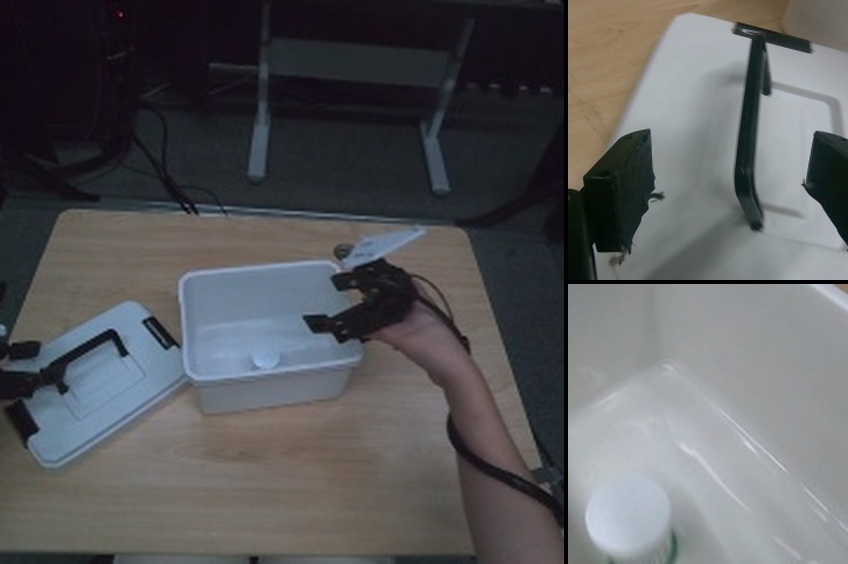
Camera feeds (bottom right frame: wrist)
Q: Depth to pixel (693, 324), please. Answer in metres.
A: 0.288 metres
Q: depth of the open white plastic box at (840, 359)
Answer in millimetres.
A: 211 millimetres
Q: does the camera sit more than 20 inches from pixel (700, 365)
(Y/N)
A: N
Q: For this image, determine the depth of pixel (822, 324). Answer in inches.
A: 8.2 inches
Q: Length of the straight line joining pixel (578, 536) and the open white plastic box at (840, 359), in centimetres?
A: 17.3 centimetres
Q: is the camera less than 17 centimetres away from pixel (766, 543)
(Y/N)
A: N
